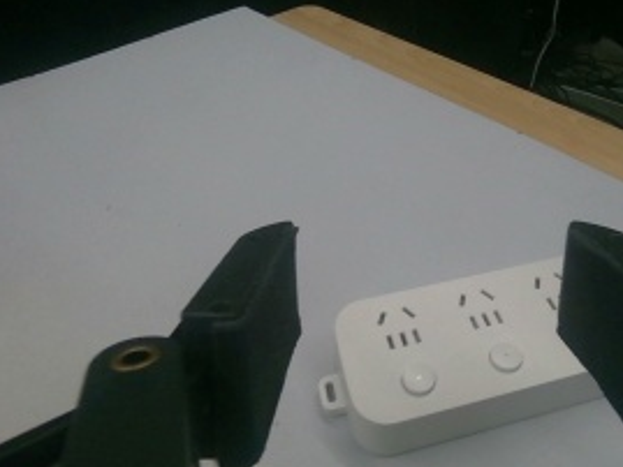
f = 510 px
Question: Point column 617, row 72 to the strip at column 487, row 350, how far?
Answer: 194.7 centimetres

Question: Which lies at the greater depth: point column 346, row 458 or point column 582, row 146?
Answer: Point column 582, row 146

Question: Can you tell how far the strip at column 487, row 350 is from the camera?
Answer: 22.4 centimetres

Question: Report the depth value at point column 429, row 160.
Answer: 38.2 centimetres

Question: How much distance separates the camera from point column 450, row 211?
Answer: 33.9 centimetres

